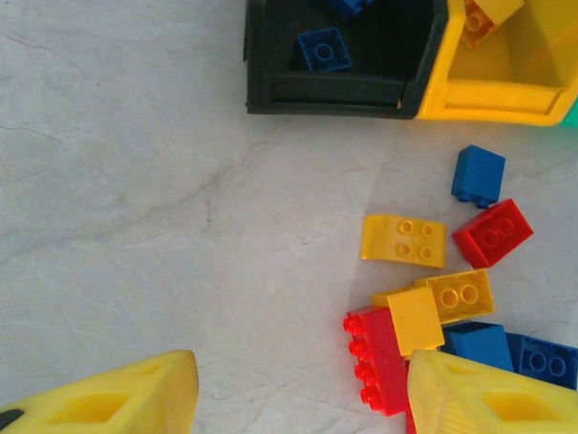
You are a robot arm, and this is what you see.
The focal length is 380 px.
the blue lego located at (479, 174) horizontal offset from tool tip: right 13.6 centimetres
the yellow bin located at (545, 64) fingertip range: 32.0 centimetres
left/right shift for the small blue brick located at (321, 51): right 1.5 centimetres
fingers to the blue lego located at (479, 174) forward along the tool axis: 20.5 centimetres
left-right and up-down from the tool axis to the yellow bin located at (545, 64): right 19.2 centimetres and up 6.0 centimetres
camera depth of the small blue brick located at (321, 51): 27.2 centimetres
